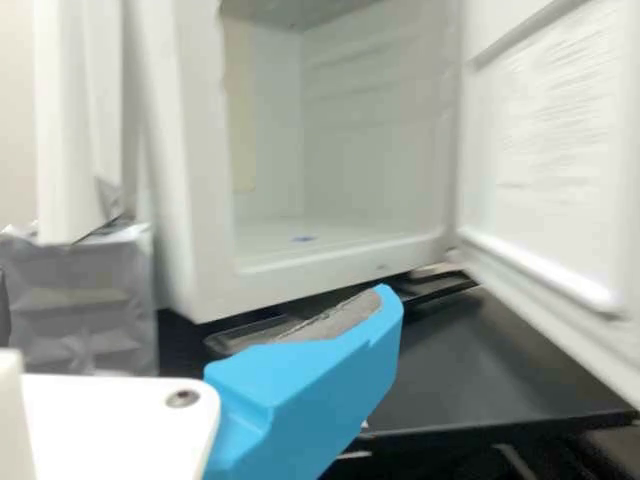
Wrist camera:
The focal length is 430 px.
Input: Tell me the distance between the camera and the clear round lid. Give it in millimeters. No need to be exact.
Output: This photo doesn't show any clear round lid.
